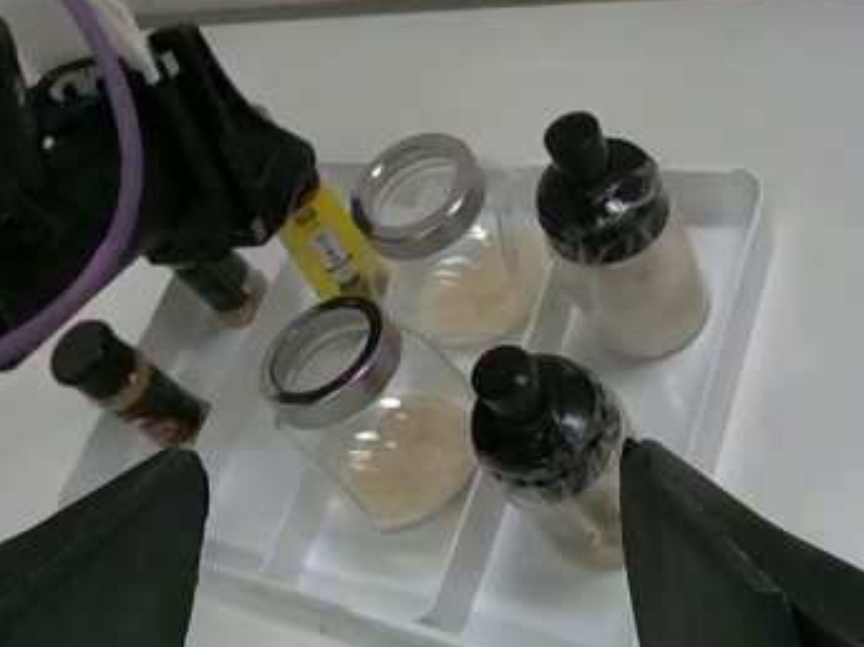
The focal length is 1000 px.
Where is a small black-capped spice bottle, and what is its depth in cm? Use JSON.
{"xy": [119, 373], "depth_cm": 53.9}
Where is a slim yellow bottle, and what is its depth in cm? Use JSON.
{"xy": [328, 250], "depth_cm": 53.1}
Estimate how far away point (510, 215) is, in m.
0.550
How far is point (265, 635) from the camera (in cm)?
52.5
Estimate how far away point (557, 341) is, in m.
0.541
